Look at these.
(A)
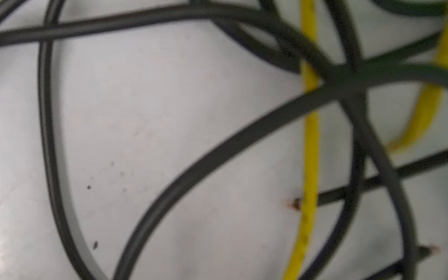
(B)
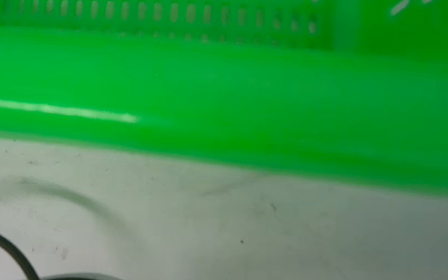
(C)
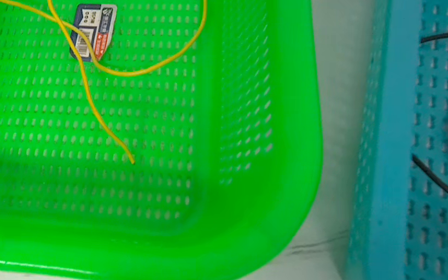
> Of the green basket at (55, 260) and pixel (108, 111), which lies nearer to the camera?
green basket at (55, 260)
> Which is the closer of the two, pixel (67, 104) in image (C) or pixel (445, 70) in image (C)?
pixel (67, 104) in image (C)
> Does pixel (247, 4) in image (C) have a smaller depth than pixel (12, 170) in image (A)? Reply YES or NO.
NO
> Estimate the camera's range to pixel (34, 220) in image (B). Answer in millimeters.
128
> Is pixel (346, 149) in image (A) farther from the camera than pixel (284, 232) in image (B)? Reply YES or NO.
NO
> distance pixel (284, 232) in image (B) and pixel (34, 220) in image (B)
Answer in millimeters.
94
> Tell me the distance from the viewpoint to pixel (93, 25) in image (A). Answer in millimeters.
83
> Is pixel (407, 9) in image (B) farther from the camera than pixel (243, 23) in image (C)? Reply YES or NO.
NO
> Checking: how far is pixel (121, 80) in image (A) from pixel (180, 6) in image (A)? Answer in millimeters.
21
